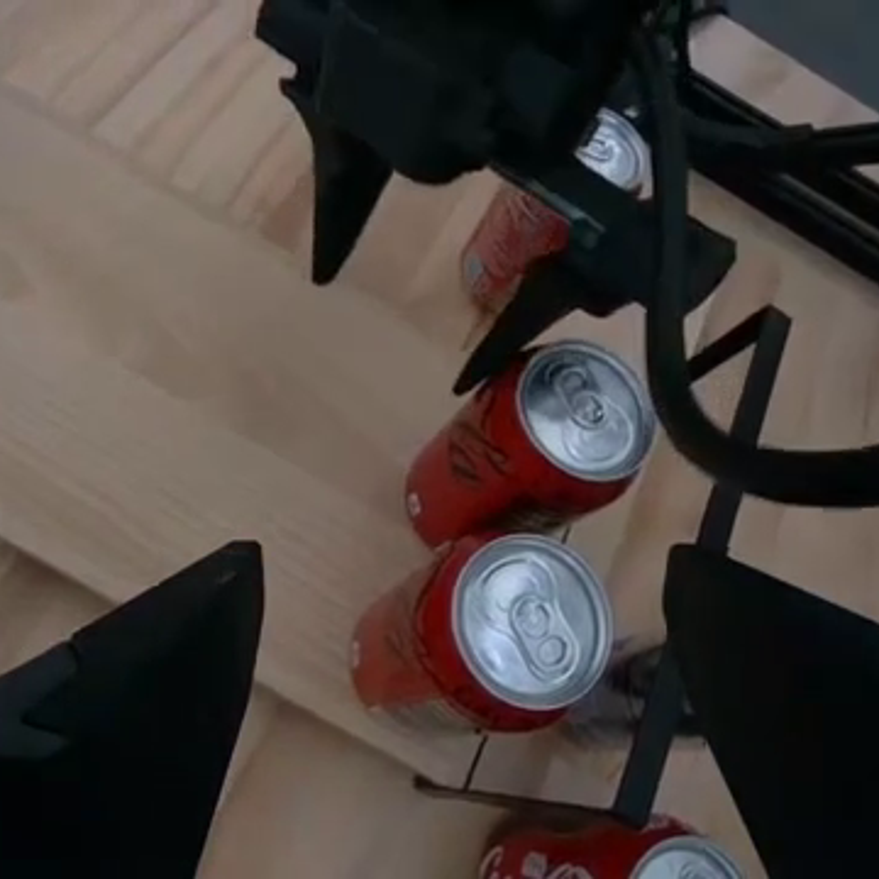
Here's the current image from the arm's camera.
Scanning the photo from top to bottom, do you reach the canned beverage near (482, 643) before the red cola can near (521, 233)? no
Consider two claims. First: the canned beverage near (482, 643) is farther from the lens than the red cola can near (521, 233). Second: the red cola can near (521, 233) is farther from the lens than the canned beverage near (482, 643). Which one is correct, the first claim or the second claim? the second claim
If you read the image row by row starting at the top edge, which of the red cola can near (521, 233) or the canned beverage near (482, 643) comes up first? the red cola can
